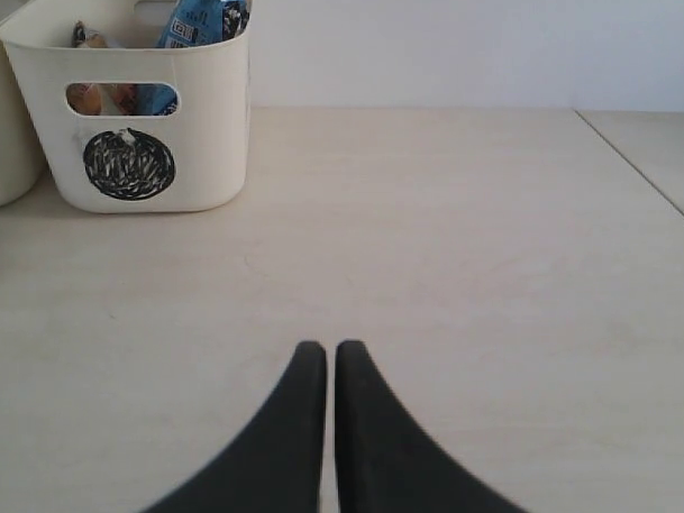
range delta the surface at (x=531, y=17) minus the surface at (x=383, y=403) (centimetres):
51.7
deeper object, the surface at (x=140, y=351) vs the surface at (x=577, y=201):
surface at (x=577, y=201)
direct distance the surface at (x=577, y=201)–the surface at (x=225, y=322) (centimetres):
34.4
